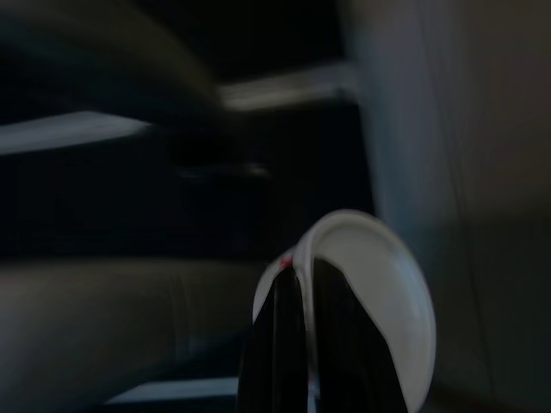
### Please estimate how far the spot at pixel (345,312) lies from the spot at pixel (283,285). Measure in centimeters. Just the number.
1.7

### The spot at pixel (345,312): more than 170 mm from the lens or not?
No.

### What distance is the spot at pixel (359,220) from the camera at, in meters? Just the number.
0.145

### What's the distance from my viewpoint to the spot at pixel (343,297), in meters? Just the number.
0.083

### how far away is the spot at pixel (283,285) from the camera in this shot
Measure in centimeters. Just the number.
8.8

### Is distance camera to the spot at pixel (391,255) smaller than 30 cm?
Yes.

